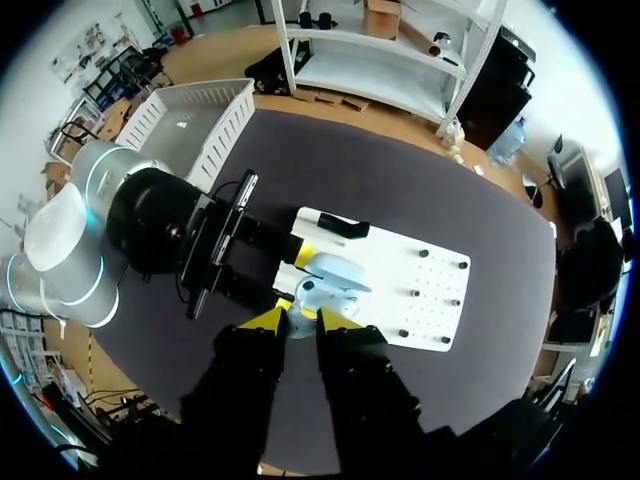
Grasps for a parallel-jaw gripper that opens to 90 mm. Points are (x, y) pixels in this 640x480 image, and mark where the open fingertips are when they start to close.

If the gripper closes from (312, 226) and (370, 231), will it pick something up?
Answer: Yes

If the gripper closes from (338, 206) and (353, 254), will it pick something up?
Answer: No

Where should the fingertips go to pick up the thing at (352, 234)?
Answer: [[320, 210], [365, 245]]

